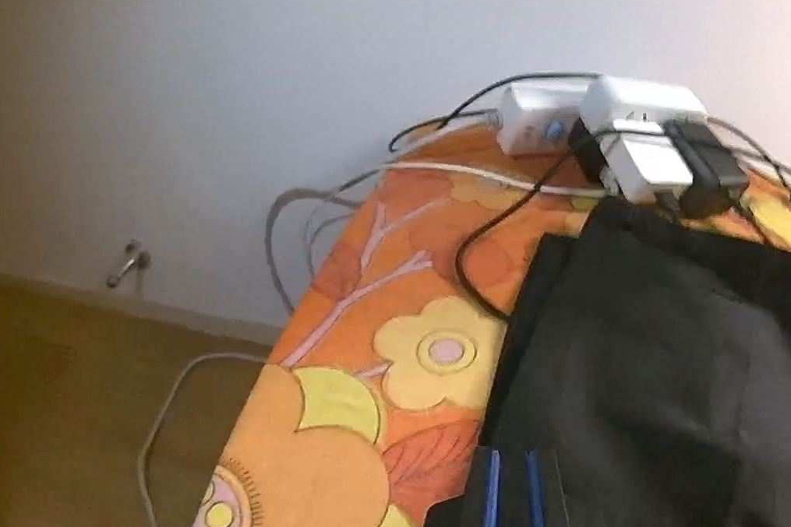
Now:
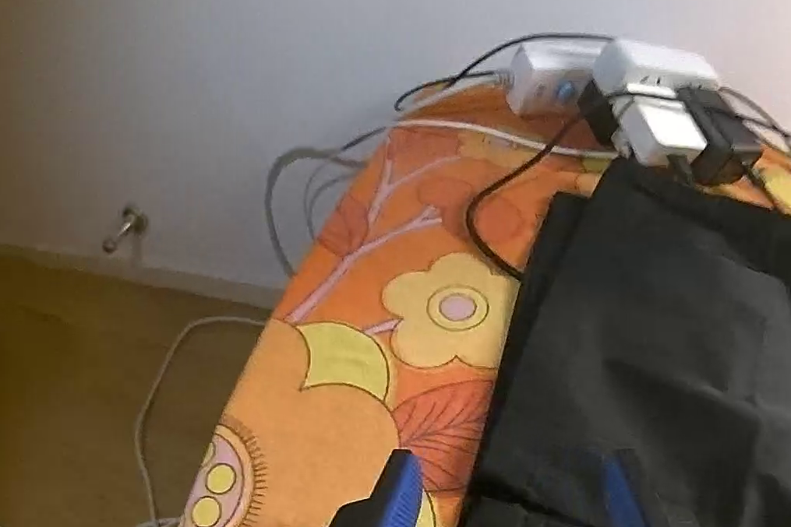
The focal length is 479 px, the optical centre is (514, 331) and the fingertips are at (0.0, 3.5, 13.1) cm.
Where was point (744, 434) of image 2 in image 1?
[728, 468]
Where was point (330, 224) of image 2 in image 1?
[324, 269]
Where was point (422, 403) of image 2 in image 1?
[412, 445]
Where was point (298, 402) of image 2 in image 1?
[293, 443]
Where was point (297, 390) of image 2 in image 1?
[292, 432]
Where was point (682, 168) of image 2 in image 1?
[669, 204]
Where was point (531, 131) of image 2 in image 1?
[521, 172]
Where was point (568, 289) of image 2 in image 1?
[554, 330]
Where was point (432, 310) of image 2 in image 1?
[422, 354]
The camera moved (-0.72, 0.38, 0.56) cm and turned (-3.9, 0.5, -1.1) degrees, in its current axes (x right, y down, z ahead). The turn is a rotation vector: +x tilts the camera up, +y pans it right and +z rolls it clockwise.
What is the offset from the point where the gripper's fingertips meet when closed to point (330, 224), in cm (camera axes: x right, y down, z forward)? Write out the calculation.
In image 1: (324, 269)
Lens distortion: too large to triangulate
Estimated depth ≈ 22.8 cm
Right of the camera ≈ -9.4 cm
Down from the camera ≈ -5.5 cm
From the fingertips = (right, down, depth) − fingertips = (-9.4, -5.5, 22.8) − (0.0, 3.5, 13.1) = (-9.4, -9.0, 9.7) cm
Would closing now pinch that exact spot? no
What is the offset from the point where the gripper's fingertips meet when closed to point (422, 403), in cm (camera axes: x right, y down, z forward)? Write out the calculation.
In image 1: (412, 445)
Lens distortion: too large to triangulate
Estimated depth ≈ 16.3 cm
Right of the camera = (x − centre x) × depth ÷ focal length = (422 − 514) × 16.3 ÷ 479 = -3.1 cm
Down from the camera = (y − centre y) × depth ÷ focal length = (403 − 331) × 16.3 ÷ 479 = 2.5 cm
From the fingertips = (right, down, depth) − fingertips = (-3.1, 2.5, 16.3) − (0.0, 3.5, 13.1) = (-3.1, -1.0, 3.2) cm
Would closing now pinch that exact spot? no
